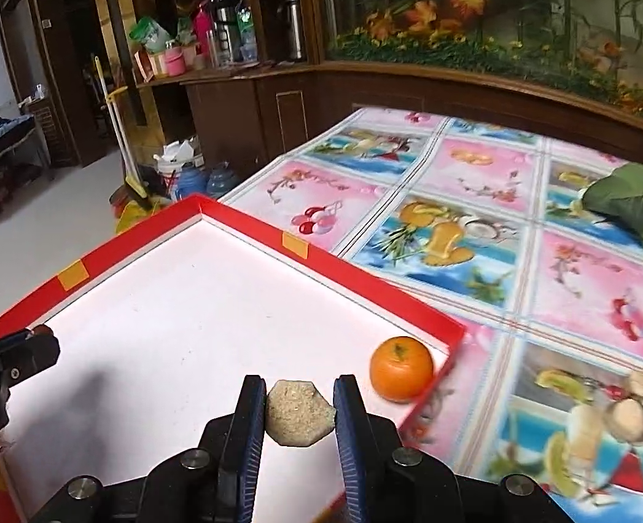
Operator: Camera-wise, point (101,214) or point (272,79), which is closer? Format: JSON
Robot: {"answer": "point (272,79)"}
Operator: Camera-wise, point (148,440) or point (407,80), which is closer? Format: JSON
Robot: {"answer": "point (148,440)"}
Operator: Camera-wise, point (18,426) or point (564,25), which is closer? Format: JSON
Robot: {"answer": "point (18,426)"}
Operator: Could you estimate how far point (522,213) is from the camera in inches? Format: JSON
Robot: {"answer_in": 13.5}
Operator: What is the Euclidean distance between point (407,80) and point (564,25) in inches? Format: JSON
Robot: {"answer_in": 23.2}
Operator: How long would a straight line from point (522,213) to point (18,426) be in inches? Format: JSON
Robot: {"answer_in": 18.5}
